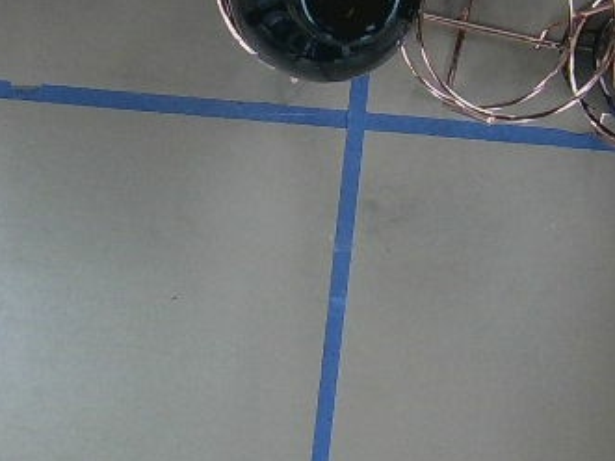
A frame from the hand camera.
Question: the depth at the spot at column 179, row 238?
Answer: Around 48.0 centimeters

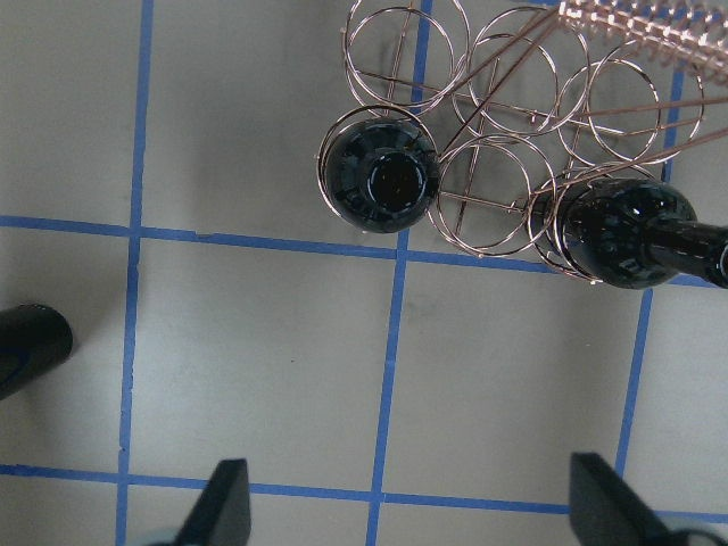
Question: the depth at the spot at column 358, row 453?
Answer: Around 50.5 centimeters

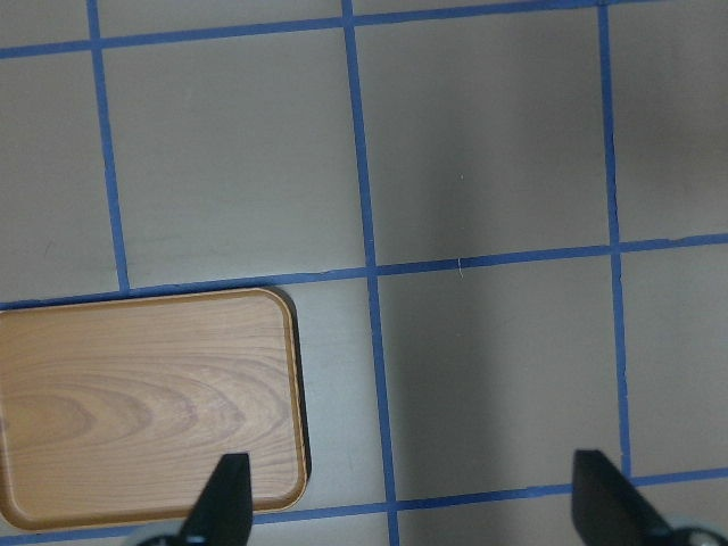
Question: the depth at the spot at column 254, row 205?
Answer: Around 51.2 centimeters

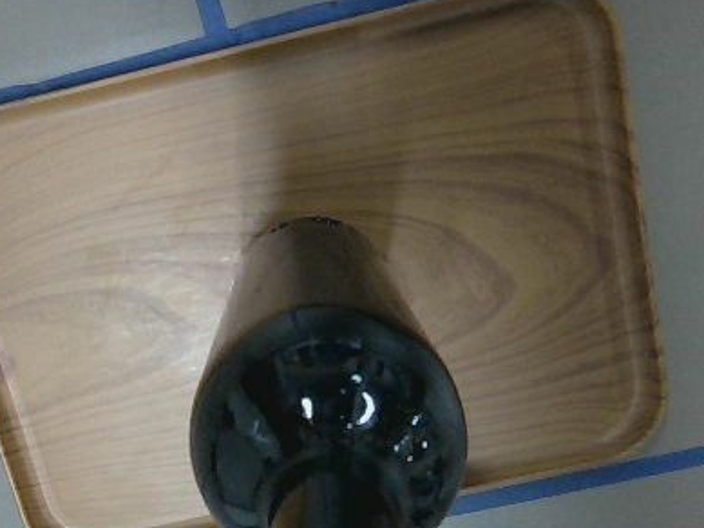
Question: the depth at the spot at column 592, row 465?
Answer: Around 40.1 centimeters

